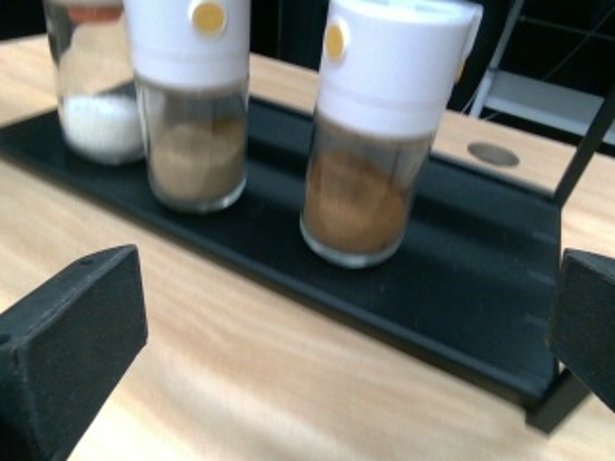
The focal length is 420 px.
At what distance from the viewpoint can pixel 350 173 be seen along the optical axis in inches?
7.69

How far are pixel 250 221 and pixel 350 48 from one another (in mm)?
124

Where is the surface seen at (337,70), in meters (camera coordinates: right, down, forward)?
(0.012, -0.067, 0.173)

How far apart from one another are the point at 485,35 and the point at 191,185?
5.951 feet

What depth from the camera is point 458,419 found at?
180 mm

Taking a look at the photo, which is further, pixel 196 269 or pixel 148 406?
pixel 196 269

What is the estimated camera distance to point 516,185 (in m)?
0.32

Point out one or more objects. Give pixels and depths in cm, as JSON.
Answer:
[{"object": "brown-spice jar", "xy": [375, 145], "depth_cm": 18.3}]

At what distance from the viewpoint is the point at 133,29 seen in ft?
0.63

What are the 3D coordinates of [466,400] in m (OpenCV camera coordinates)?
(0.072, 0.077, 0.188)

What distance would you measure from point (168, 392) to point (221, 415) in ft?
0.08

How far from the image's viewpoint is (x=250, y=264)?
0.22 m

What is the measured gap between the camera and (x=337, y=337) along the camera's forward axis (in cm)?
20.7

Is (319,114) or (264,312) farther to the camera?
(264,312)

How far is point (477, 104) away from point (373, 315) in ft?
5.57

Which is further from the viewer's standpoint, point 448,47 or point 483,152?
point 483,152

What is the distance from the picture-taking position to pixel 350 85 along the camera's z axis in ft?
0.56

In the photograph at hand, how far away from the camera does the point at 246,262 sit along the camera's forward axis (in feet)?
0.72
